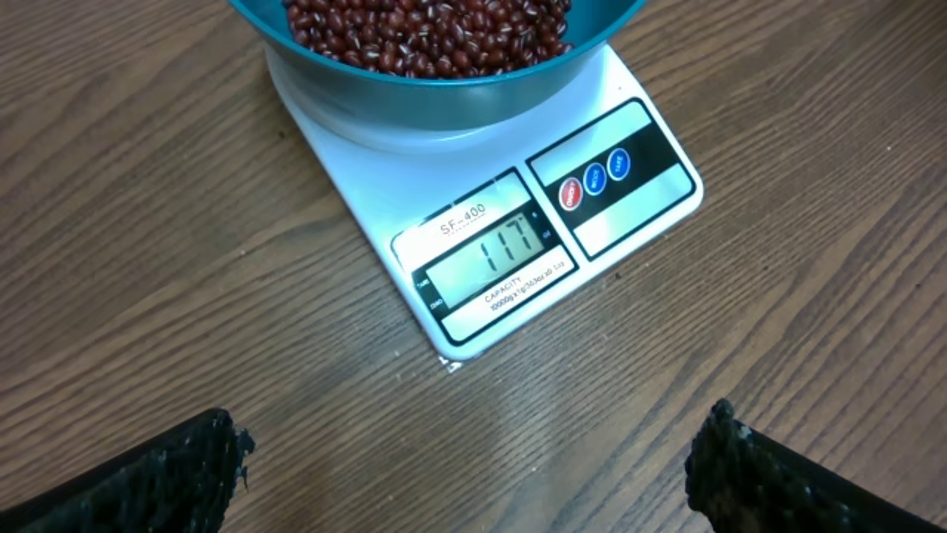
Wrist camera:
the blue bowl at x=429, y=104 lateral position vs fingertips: 1.4 cm left.
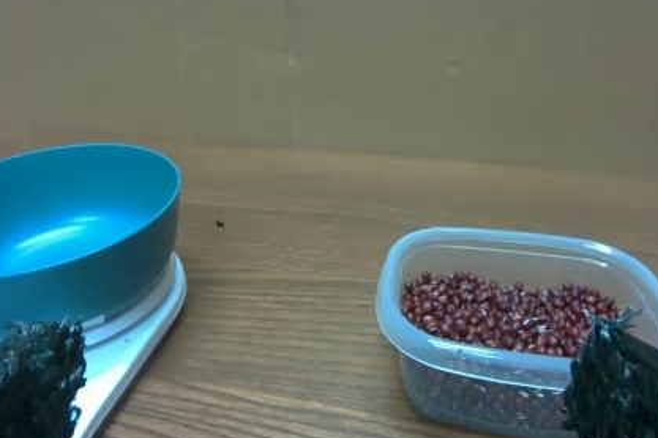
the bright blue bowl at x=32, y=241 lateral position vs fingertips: 22.7 cm left.
